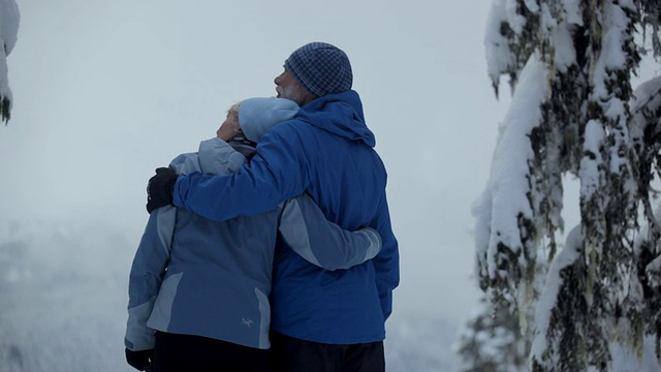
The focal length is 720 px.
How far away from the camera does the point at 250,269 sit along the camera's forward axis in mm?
2215

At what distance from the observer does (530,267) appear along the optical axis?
4.42 metres

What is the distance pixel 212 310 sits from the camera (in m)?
2.17

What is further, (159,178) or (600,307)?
(600,307)

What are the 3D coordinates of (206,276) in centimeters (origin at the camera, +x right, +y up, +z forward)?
(-38, -28, 219)

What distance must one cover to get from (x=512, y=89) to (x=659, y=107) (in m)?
1.00

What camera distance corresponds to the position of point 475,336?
13.1m

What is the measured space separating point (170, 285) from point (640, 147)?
370cm

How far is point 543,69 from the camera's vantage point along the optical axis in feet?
15.7

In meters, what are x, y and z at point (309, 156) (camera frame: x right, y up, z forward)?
(-0.07, 0.09, 2.28)

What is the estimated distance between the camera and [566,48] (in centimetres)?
477

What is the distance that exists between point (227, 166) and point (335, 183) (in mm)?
360

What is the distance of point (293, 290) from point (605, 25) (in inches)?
131

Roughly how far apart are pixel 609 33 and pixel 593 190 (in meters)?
1.02

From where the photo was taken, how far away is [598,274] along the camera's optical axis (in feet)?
15.6

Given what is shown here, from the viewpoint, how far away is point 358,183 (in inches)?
95.1

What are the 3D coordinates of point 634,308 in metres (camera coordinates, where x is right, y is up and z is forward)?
(2.01, -0.81, 4.73)

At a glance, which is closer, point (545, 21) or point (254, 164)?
point (254, 164)

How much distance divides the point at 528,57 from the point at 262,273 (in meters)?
3.26

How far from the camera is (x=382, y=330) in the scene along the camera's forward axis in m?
2.45
